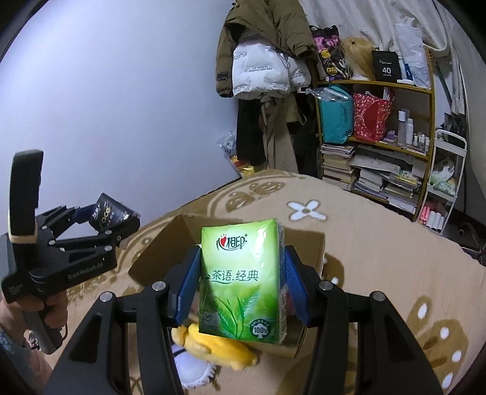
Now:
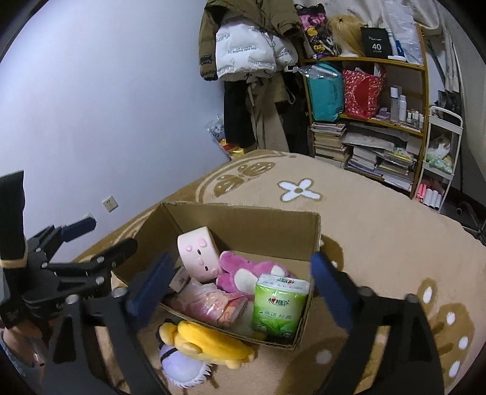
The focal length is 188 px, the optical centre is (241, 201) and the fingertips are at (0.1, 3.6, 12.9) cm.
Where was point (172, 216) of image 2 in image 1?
[187, 227]
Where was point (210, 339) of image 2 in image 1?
[219, 340]
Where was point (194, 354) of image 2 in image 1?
[203, 354]
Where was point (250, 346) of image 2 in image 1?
[253, 351]
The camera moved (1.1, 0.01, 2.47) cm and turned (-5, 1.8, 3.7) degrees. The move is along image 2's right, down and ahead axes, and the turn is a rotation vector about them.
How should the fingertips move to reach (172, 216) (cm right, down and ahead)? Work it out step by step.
Same point in image 1: (187, 227)
Lens distortion: too large to triangulate
Depth by eye ≈ 31.2 cm
Right of the camera ≈ -12.0 cm
Down from the camera ≈ 2.6 cm
Offset = (right, down, depth) - fingertips = (-12.0, 2.6, 31.2) - (0.1, 3.6, 12.9) = (-12.1, -1.0, 18.3) cm
Between the fingers? no
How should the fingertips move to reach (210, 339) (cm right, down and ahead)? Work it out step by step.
Same point in image 1: (219, 340)
Lens distortion: too large to triangulate
Depth by eye ≈ 15.0 cm
Right of the camera ≈ -3.1 cm
Down from the camera ≈ 13.8 cm
Offset = (right, down, depth) - fingertips = (-3.1, 13.8, 15.0) - (0.1, 3.6, 12.9) = (-3.2, 10.2, 2.1) cm
Between the fingers? no
